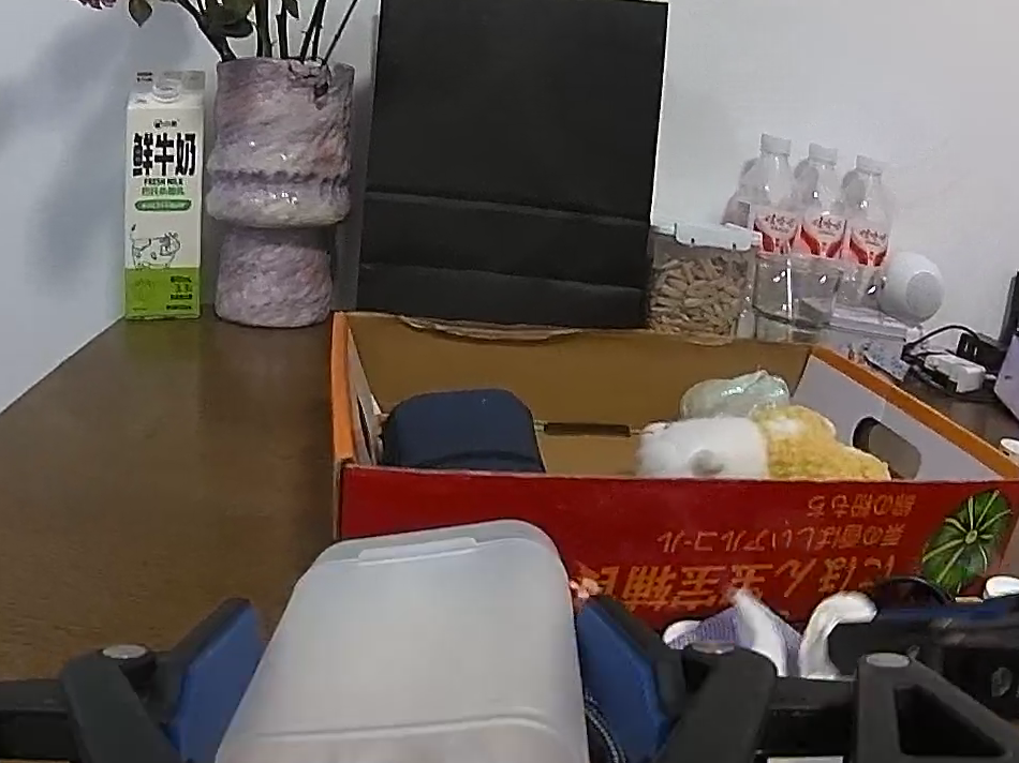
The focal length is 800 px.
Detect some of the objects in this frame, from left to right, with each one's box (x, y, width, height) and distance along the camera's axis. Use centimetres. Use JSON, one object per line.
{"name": "green milk carton", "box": [124, 71, 82, 248], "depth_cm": 66.6}
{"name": "marbled flower vase", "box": [206, 58, 148, 269], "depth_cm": 65.9}
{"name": "clear food jar", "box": [648, 223, 108, 118], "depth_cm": 71.0}
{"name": "clear plastic bottle", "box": [747, 135, 52, 118], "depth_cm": 74.8}
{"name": "clear plastic bottle", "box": [793, 145, 52, 112], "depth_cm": 75.8}
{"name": "clear plastic bottle", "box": [839, 155, 57, 123], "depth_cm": 76.3}

